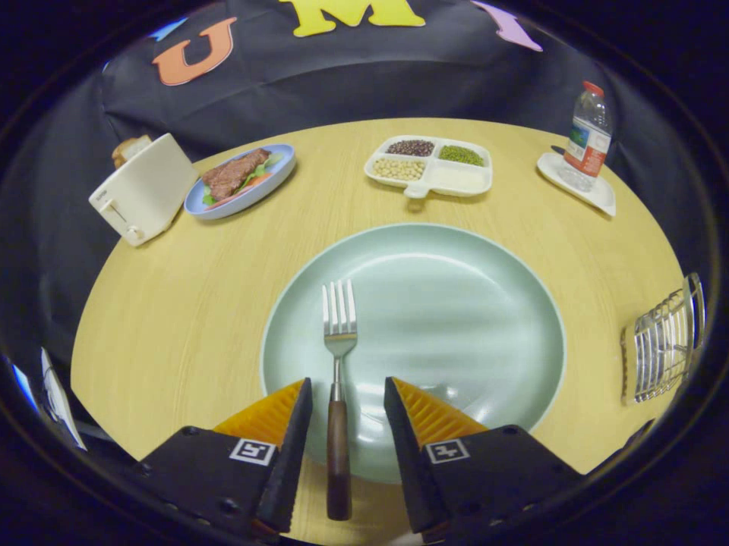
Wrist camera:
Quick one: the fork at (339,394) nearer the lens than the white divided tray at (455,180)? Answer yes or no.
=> yes
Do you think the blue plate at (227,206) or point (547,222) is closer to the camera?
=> point (547,222)
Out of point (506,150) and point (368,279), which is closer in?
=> point (368,279)
